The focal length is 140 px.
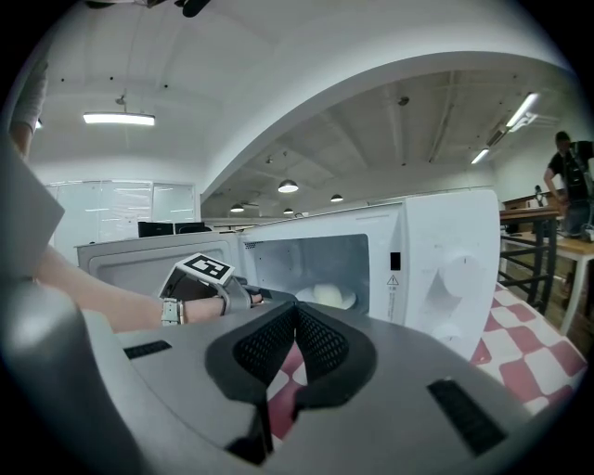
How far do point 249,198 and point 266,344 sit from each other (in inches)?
216.90

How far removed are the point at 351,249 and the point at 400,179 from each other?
4.99m

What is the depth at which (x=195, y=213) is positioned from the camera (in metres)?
2.71

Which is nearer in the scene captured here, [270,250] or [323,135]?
[270,250]

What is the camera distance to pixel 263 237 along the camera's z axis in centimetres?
28.0

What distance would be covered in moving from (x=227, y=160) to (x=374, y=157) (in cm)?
389.3

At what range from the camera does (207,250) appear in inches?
10.48

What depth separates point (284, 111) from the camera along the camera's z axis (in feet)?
3.60

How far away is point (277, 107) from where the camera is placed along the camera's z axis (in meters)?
1.16

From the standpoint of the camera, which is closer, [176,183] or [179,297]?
[179,297]

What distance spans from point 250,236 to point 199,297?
177 millimetres

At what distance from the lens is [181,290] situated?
137mm

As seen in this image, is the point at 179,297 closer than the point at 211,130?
Yes

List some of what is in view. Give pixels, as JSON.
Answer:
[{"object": "person", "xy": [569, 180]}]

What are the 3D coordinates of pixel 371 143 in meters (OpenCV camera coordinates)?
(1.852, -2.353, 2.923)

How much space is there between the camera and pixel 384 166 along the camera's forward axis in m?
3.96

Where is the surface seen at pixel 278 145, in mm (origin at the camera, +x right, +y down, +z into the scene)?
(-445, -2070, 2837)

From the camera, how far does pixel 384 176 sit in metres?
4.04
